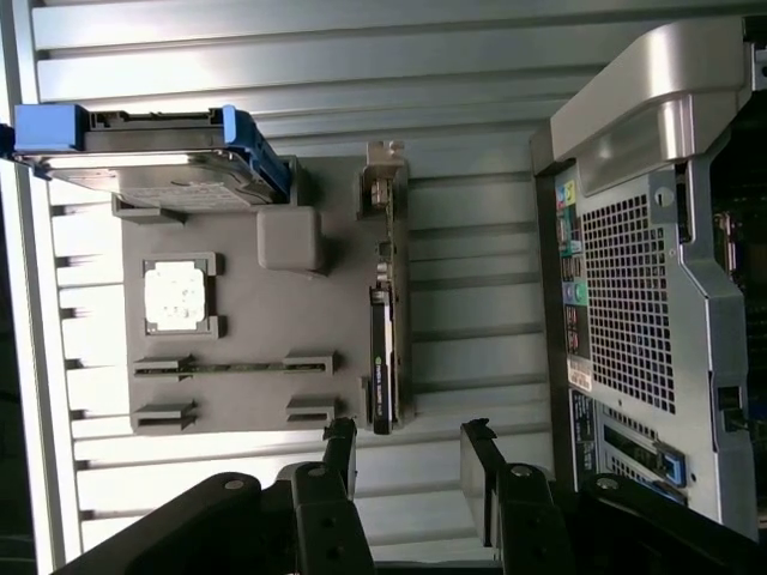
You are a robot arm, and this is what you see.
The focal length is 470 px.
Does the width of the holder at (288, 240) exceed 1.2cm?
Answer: yes
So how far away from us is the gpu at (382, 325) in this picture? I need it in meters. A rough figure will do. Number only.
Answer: 0.29
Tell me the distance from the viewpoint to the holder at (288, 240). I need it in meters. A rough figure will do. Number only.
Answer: 0.22
